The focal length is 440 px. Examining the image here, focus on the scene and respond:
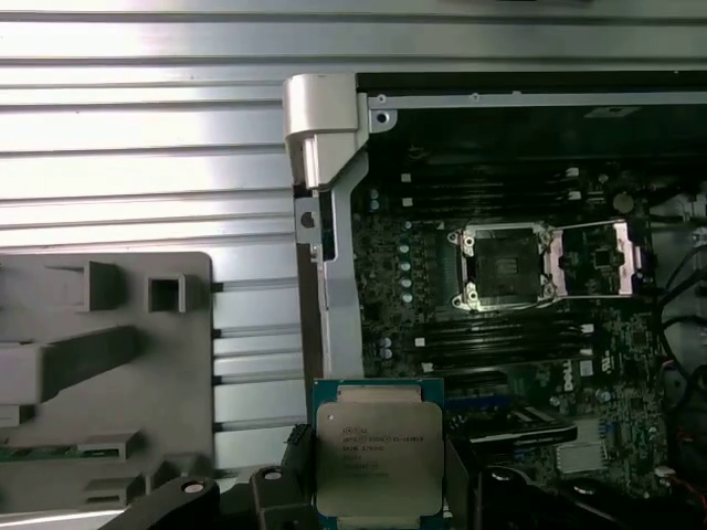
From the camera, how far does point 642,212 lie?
399 mm

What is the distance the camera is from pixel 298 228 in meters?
0.231

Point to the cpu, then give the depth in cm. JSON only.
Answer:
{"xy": [379, 457], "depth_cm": 14.5}

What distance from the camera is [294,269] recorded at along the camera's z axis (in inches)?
15.07

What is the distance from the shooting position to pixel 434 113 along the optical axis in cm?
23.5

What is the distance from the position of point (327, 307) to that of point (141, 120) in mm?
272

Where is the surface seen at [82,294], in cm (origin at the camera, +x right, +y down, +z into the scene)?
(-22.3, 1.9, 35.8)

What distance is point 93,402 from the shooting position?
1.170 feet

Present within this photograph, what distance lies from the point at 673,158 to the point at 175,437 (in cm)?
51.5

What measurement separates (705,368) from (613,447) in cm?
10.9

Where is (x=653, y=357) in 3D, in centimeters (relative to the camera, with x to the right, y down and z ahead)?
(27.4, 7.9, 39.4)

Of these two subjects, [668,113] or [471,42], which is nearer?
[668,113]

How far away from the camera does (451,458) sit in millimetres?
136

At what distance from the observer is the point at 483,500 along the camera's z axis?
0.103 m

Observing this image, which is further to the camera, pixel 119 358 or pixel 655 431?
pixel 655 431

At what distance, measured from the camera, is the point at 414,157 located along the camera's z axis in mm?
355

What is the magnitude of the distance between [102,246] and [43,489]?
0.202m

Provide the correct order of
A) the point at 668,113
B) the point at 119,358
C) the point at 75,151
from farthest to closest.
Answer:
the point at 75,151 → the point at 119,358 → the point at 668,113

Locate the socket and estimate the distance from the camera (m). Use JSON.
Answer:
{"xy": [504, 265], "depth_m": 0.380}
